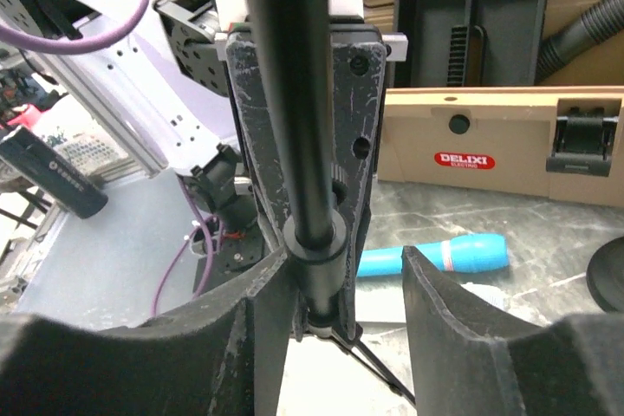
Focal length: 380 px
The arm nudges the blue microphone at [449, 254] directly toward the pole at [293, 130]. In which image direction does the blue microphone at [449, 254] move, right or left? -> Left.
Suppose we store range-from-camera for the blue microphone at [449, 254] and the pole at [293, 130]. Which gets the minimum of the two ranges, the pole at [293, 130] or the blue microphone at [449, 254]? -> The pole.
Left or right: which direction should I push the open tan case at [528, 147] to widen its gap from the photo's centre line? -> Right.
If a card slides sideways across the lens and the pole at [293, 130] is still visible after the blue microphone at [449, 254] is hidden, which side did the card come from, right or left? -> Right.
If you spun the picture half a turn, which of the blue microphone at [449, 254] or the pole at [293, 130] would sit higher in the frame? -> The blue microphone.
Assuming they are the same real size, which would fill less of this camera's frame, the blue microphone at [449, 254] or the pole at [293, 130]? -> The blue microphone.
